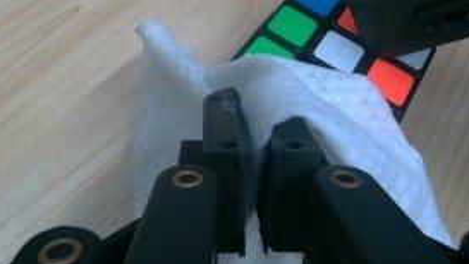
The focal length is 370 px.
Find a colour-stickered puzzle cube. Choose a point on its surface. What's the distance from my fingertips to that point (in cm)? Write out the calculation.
Where the fingertips would meet: pixel (241, 133), depth: about 11.4 cm
Colour-stickered puzzle cube: pixel (310, 33), depth: about 13.0 cm
Ahead = object depth - fingertip depth = 13.0 - 11.4 = 1.6 cm
Right of the fingertips: about 2.5 cm
Down from the fingertips: about -3.4 cm
Distance = sqrt(ahead^2 + right^2 + down^2) = sqrt(1.6^2 + 2.5^2 + (-3.4)^2) = 4.5 cm
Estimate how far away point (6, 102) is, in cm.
16.9
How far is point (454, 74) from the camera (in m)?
0.201
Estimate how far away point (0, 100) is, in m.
0.169
